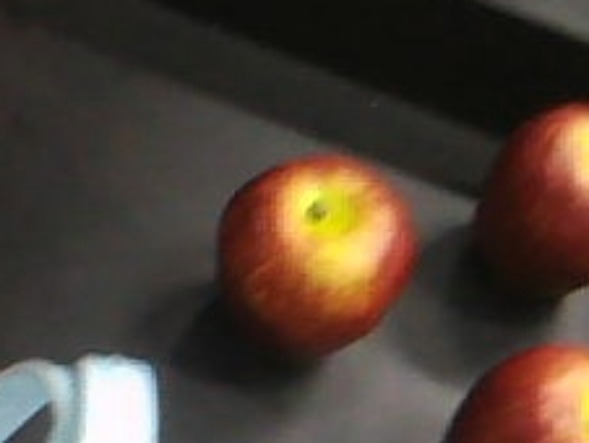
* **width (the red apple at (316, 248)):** 8cm
